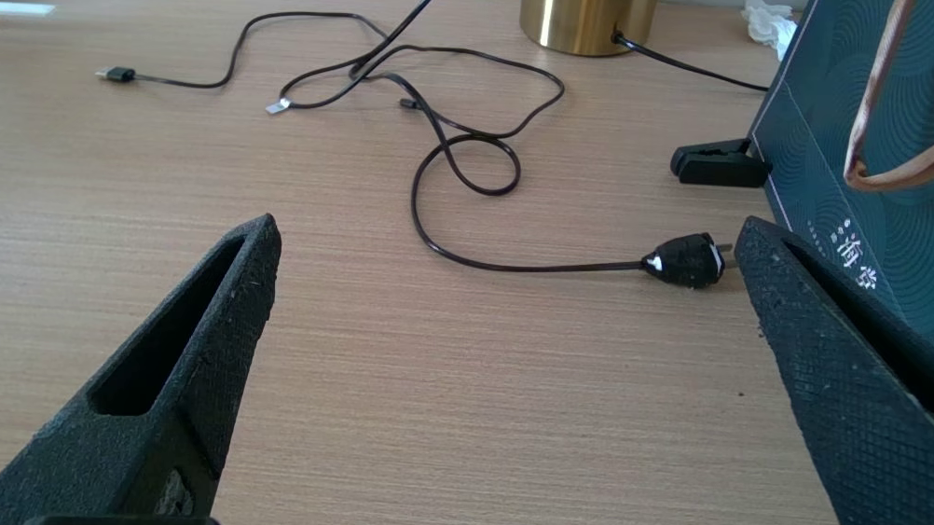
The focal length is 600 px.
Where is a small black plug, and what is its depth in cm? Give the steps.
Position in the image: (685, 262)
Edges: (646, 270), (721, 256)
Apparent span = sqrt((721 - 646)**2 + (270 - 256)**2) = 76 px
Physical span ~ 4.5 cm
Distance = focal length * physical span / apparent span = 600 * 4.5 / 76 = 35.5 cm
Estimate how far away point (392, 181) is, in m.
0.41
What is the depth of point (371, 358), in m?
0.31
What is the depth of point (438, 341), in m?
0.32
